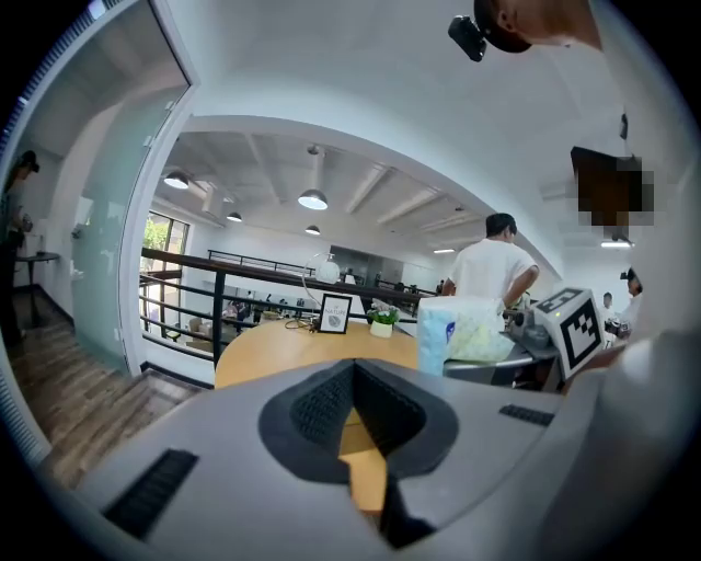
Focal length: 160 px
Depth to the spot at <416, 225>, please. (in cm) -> 549.5 centimetres
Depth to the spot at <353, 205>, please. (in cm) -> 507.4 centimetres
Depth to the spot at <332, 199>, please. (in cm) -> 511.5 centimetres
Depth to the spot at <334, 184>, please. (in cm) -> 421.3 centimetres
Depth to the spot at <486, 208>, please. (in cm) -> 145.7 centimetres
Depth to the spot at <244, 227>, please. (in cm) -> 536.9 centimetres
